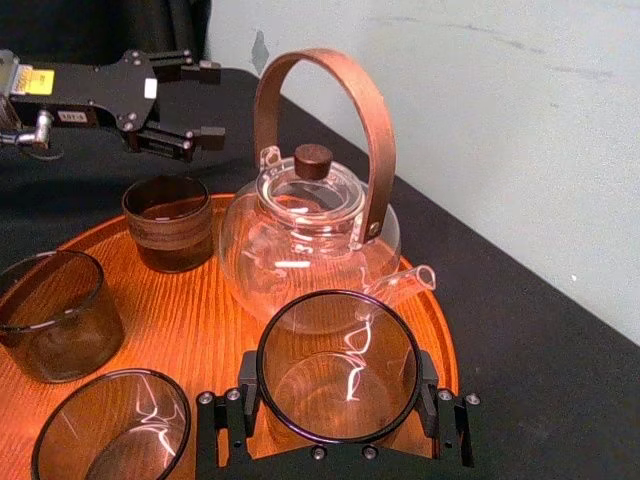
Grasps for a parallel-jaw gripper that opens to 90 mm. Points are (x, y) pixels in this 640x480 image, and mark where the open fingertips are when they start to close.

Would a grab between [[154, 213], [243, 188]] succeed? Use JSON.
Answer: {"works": false, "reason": "finger_hits_object"}

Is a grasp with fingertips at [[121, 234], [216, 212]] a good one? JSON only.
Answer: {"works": true}

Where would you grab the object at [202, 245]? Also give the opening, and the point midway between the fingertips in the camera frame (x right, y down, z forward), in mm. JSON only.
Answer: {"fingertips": [[116, 234], [224, 215]], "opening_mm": 90, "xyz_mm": [-131, -19, 343]}

